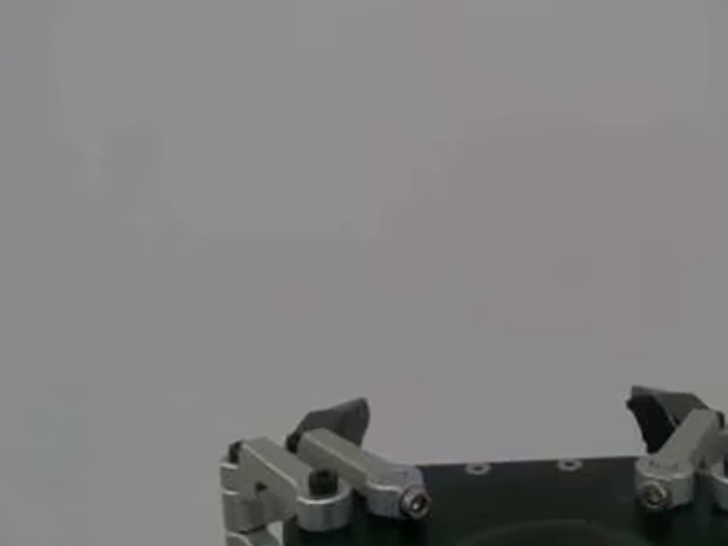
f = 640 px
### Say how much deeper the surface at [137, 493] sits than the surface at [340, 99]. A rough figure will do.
14 cm

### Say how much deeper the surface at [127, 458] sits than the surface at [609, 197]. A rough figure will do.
21 cm

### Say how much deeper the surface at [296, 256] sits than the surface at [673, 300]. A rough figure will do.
11 cm

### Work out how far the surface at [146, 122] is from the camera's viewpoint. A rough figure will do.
46 cm

